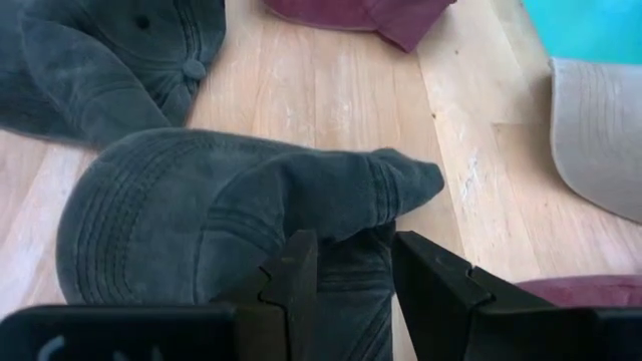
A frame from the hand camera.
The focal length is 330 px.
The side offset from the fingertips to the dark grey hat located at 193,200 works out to 3.0 inches left.
